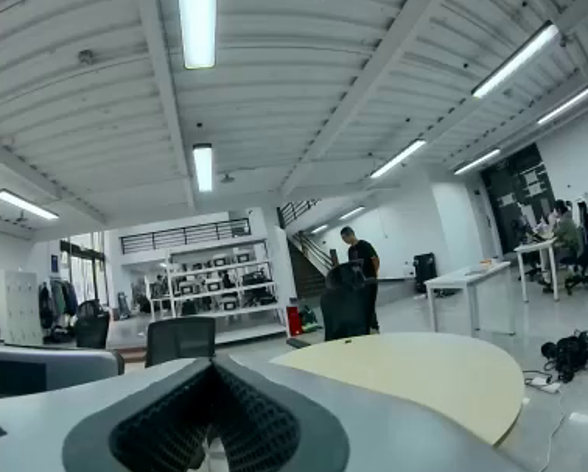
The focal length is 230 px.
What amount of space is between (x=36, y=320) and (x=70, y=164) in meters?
3.519

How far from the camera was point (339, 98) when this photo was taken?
270.1 cm

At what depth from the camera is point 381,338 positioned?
1210 mm

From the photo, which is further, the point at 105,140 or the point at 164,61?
the point at 105,140

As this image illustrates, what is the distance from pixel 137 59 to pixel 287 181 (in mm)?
3473

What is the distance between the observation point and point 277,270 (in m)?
4.417

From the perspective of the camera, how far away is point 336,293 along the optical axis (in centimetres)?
158.3

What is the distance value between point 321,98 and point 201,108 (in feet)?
4.504

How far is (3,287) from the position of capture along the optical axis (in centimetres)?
193.3

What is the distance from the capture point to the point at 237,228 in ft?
15.536

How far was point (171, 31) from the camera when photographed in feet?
4.155

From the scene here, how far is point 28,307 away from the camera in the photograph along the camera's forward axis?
97.34 inches

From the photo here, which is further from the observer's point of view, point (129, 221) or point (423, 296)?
point (423, 296)

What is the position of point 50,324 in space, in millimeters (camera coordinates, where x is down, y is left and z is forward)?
(1950, 4885, 2984)

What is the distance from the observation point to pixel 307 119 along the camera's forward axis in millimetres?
2938

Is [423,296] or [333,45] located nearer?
[333,45]

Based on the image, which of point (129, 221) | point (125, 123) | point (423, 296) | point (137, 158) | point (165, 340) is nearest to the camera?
point (165, 340)

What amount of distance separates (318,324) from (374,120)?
341.0 cm

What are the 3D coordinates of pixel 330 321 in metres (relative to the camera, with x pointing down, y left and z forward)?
(0.560, -0.259, 1.575)

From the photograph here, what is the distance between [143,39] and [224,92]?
0.948 meters

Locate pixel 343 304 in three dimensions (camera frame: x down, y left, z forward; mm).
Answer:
(449, -337, 1602)

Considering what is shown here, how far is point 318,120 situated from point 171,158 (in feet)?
6.588

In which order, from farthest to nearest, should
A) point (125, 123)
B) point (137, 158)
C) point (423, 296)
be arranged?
point (423, 296), point (137, 158), point (125, 123)
